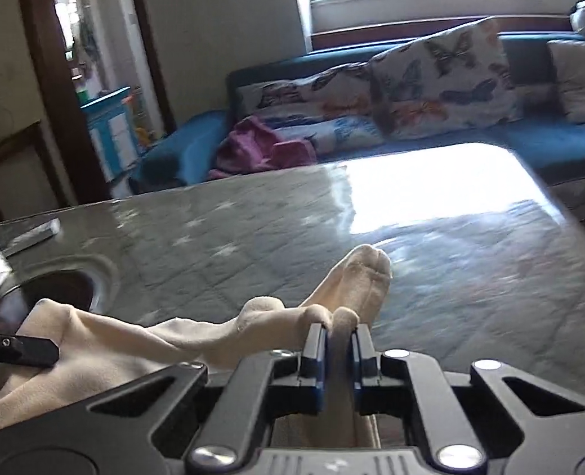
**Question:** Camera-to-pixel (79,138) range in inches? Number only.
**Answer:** 95.0

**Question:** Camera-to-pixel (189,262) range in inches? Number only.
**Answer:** 17.5

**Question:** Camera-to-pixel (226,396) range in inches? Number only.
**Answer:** 3.2

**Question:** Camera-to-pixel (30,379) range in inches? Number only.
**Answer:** 8.2

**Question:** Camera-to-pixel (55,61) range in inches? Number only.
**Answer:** 84.2

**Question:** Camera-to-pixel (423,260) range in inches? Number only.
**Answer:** 13.8

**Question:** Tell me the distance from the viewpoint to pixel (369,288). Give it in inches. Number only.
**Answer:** 6.7

